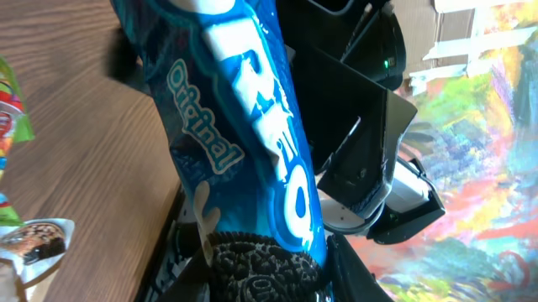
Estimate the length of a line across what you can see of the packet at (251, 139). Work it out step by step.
Real size ≈ 3.9 cm
Opposite edges: (173, 158), (301, 128)
Size in pixels = √((301 - 173)² + (158 - 128)²) = 131 px
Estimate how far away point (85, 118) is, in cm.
37.1
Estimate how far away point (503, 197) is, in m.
1.247
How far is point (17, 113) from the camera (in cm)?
20.7
